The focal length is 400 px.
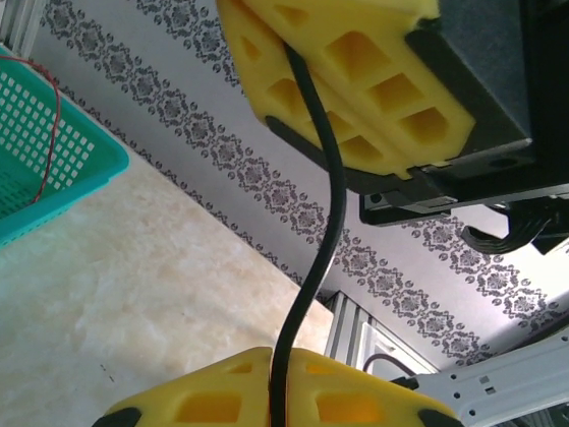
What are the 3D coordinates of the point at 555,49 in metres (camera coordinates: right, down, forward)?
(0.067, -0.041, 0.101)

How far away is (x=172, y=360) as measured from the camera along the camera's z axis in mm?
434

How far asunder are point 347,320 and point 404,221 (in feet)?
1.887

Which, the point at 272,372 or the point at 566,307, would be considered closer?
the point at 272,372

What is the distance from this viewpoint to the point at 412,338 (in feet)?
2.421

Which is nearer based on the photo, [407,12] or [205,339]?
[407,12]

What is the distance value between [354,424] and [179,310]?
458mm

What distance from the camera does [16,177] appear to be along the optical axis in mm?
469

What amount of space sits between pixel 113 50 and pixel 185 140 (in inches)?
7.47

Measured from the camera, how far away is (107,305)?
43.1cm

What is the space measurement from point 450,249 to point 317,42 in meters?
0.642

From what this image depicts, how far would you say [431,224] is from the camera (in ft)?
2.120

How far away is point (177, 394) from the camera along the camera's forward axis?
6.8cm

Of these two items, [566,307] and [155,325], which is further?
[566,307]

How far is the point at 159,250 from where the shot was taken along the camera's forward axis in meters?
0.537

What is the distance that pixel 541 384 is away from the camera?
0.363m

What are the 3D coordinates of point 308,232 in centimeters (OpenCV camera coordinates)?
(4.3, 3.3, 70.8)
